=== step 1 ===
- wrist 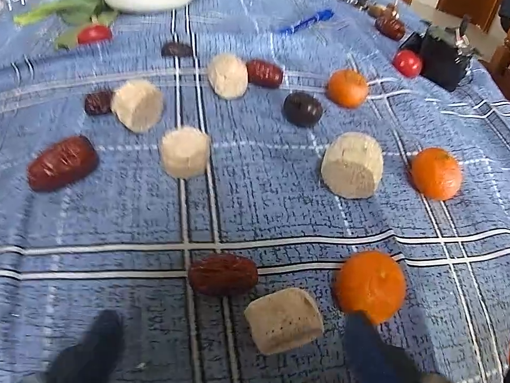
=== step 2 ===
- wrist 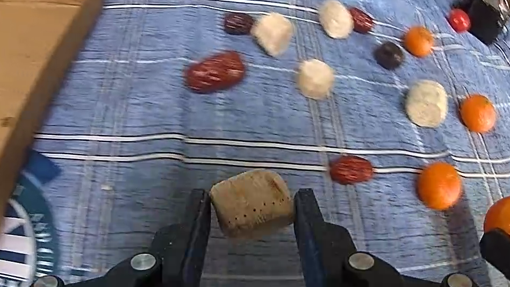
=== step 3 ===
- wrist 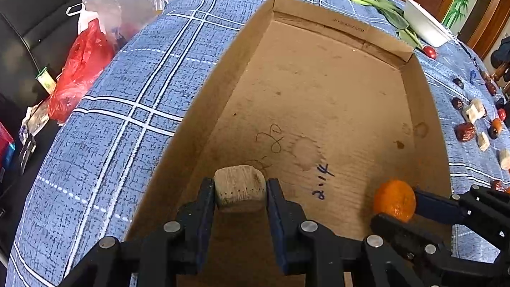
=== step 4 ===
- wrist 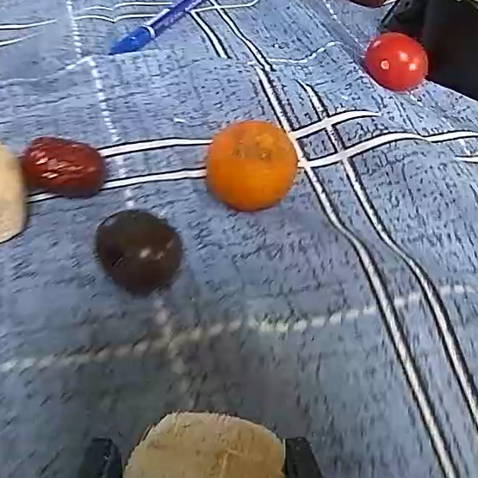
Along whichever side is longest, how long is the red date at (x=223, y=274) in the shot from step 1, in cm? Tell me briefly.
I'd say 3.1 cm.

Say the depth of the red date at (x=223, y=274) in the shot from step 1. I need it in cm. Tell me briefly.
That's 14.0 cm.

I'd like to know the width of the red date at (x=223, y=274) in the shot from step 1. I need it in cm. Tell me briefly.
Roughly 1.9 cm.

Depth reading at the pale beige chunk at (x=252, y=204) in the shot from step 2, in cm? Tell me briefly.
I'd say 11.0 cm.

